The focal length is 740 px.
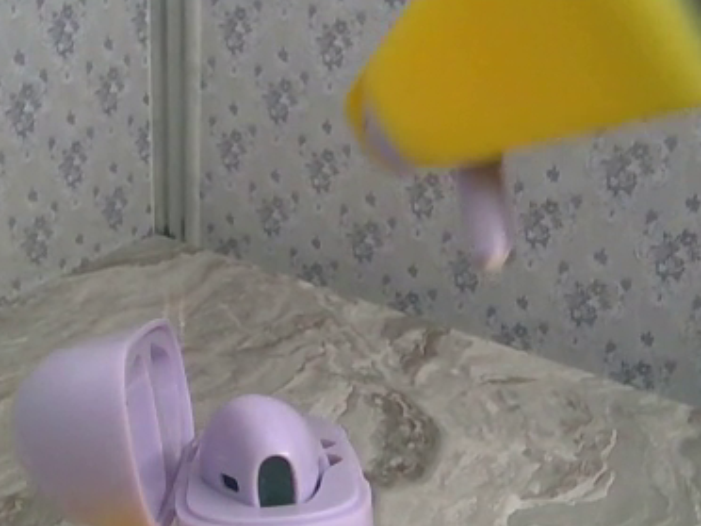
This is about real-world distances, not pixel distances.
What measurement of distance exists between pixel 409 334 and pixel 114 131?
384 millimetres

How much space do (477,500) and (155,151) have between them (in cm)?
55.6

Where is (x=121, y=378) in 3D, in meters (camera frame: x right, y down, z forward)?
(-0.021, 0.011, 0.067)

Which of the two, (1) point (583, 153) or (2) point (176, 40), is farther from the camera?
(2) point (176, 40)

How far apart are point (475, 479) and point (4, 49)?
0.531 meters

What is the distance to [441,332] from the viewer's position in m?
0.702

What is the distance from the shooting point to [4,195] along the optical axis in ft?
2.200

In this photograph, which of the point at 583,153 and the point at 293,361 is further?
the point at 583,153

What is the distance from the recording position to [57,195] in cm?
73.2

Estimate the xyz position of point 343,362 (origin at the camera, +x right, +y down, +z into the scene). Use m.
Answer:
(-0.007, 0.086, 0.634)

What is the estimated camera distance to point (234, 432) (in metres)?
0.071

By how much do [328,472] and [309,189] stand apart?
749 mm

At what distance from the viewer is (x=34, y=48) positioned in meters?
0.665

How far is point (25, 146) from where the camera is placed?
0.680 m

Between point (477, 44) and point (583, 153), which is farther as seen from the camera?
point (583, 153)

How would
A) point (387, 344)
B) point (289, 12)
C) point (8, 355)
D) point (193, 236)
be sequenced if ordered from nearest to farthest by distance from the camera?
point (8, 355), point (387, 344), point (289, 12), point (193, 236)

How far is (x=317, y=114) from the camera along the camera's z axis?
2.568ft

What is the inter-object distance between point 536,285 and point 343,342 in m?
0.203

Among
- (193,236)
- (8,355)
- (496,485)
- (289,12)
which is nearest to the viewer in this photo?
(496,485)

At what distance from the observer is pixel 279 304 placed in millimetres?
717

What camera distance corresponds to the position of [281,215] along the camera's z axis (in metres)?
0.845

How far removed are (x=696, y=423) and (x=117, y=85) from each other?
2.067 feet

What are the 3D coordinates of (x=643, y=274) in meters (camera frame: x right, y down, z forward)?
(0.258, 0.011, 0.688)
